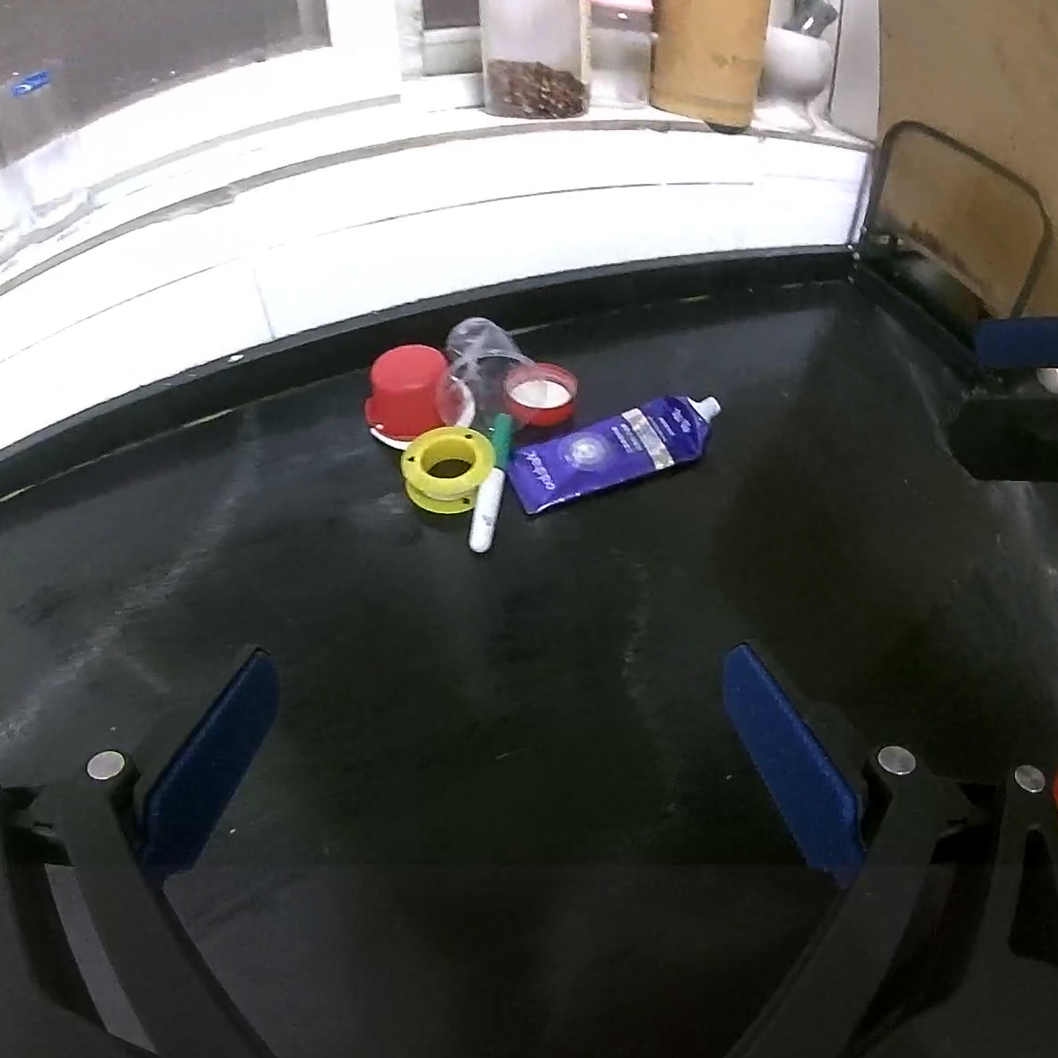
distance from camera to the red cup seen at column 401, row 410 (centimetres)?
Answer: That's 35.2 cm.
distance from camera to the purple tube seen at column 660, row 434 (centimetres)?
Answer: That's 34.9 cm.
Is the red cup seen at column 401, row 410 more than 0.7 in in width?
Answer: Yes
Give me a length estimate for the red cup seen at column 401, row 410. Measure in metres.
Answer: It measures roughly 0.066 m.
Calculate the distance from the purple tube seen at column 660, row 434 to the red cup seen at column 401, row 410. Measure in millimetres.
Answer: Around 170 mm, point to point.
